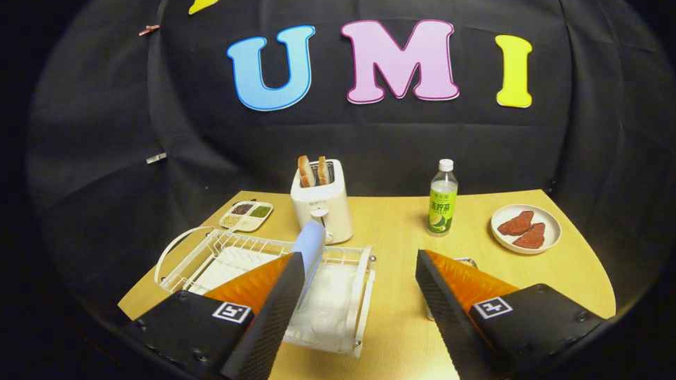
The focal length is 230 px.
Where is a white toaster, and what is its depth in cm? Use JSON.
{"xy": [319, 201], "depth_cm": 45.8}
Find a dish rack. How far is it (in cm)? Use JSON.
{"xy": [326, 327], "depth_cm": 28.4}
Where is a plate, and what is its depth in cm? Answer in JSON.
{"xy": [510, 210], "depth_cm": 53.8}
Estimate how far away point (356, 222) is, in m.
0.620
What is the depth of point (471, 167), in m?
0.753
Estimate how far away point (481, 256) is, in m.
0.425
